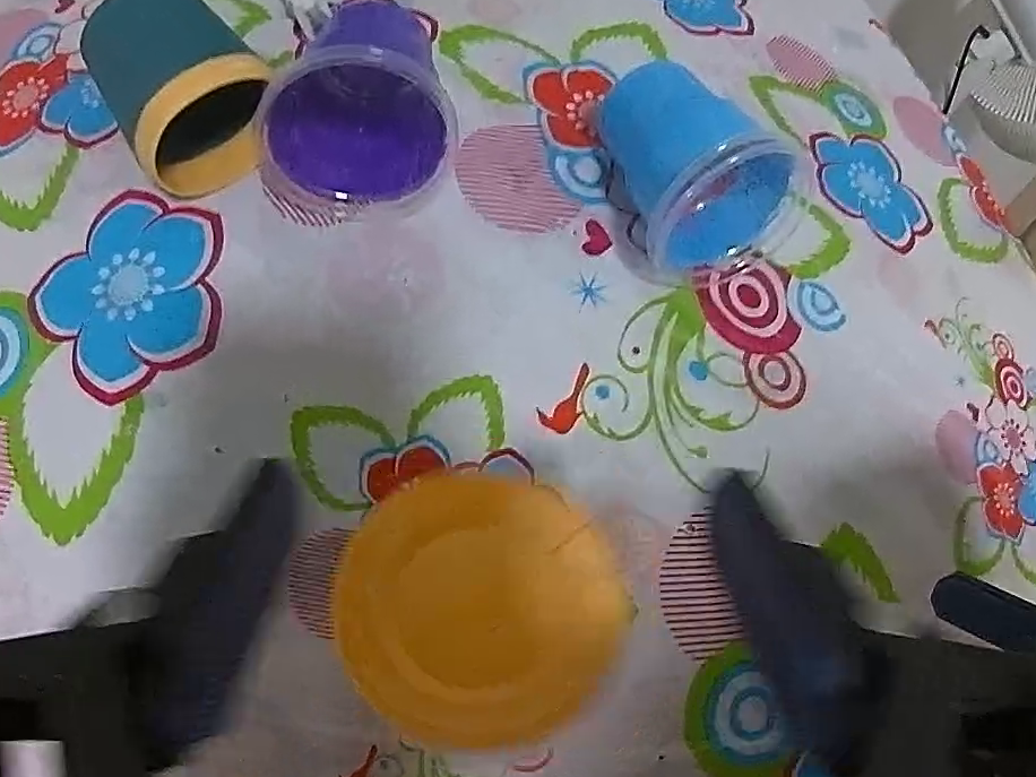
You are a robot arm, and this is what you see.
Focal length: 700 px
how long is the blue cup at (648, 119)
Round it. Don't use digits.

Nine centimetres

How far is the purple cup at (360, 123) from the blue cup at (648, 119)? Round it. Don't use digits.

Thirteen centimetres

